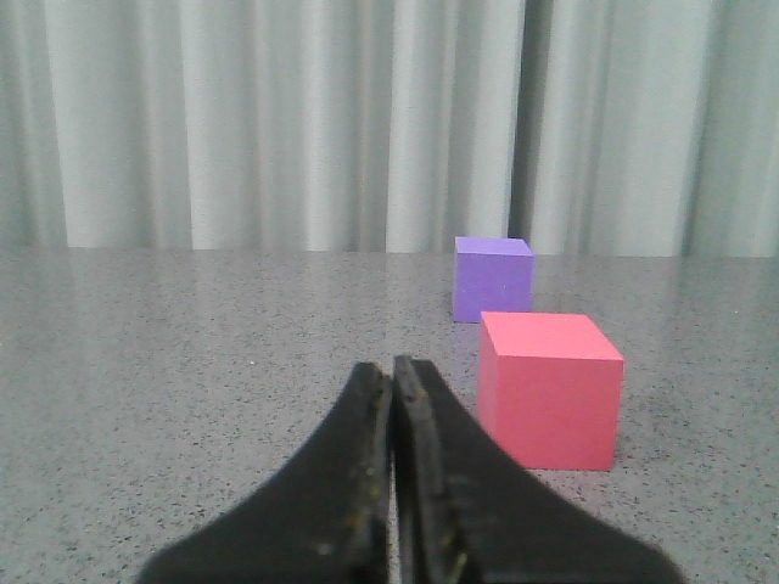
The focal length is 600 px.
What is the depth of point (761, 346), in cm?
45.9
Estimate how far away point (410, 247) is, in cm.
72.5
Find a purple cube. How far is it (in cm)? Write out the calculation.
Position in the image: (493, 278)
Edge pixels: (454, 278), (532, 282)
Apparent span = sqrt((532 - 454)^2 + (282 - 278)^2) = 78 px
Actual span ≈ 6.2 cm
Depth = focal length * actual span / apparent span = 600 * 6.2 / 78 = 47.7 cm
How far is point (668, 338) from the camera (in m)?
0.469
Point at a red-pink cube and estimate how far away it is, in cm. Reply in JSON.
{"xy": [548, 387], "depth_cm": 28.9}
